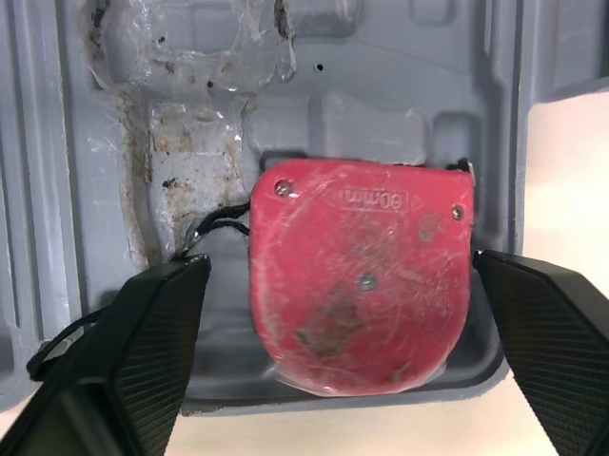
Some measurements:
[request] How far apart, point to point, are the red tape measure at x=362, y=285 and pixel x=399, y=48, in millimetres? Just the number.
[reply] 65
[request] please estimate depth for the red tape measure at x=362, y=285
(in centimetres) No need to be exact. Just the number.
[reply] 9
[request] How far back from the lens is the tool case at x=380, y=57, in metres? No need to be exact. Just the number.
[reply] 0.10
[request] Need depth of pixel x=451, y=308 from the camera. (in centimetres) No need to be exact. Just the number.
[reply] 9
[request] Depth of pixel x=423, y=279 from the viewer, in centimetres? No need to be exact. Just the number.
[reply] 9
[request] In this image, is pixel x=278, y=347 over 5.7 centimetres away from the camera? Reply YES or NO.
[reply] YES.
